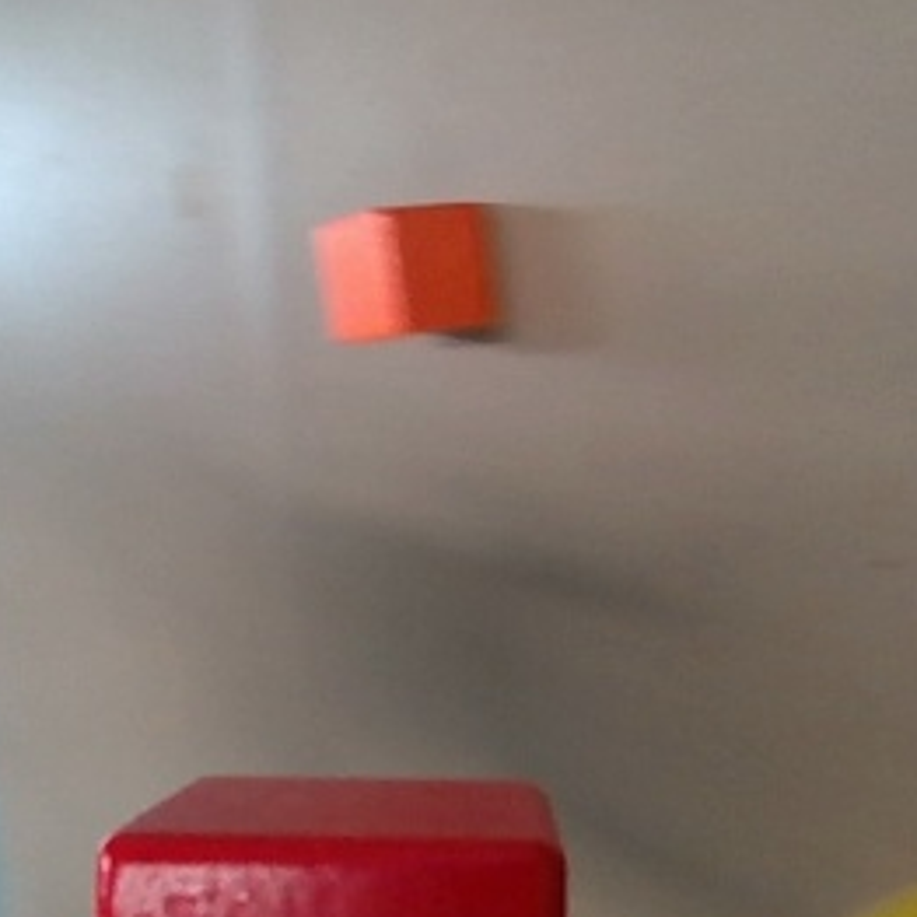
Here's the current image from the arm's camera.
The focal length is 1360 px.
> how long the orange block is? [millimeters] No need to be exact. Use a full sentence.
Along its longest axis, the orange block measures 71 millimetres.
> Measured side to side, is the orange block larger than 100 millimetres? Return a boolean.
False
